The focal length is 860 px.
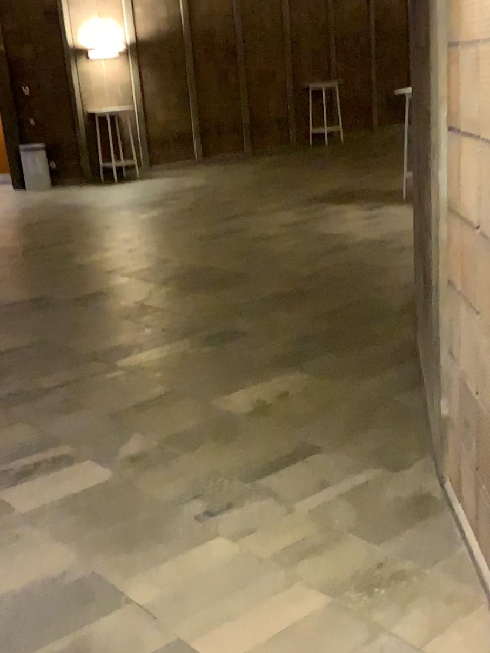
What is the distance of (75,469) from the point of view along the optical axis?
372cm

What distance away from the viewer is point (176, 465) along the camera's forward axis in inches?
145

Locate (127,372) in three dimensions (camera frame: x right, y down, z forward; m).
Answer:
(-0.67, 0.26, 4.90)

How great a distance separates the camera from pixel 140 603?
8.89ft

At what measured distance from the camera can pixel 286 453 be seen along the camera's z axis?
12.2 ft

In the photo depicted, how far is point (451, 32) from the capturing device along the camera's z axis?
8.43 ft

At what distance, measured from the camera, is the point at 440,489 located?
3235mm

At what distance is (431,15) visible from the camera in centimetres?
320

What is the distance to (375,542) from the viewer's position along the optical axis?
9.67 ft

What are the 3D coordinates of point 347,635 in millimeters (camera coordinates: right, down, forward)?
(293, 890, 2464)

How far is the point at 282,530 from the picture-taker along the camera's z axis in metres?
3.09

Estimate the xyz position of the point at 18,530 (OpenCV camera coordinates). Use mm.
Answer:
(-859, 774, 3214)
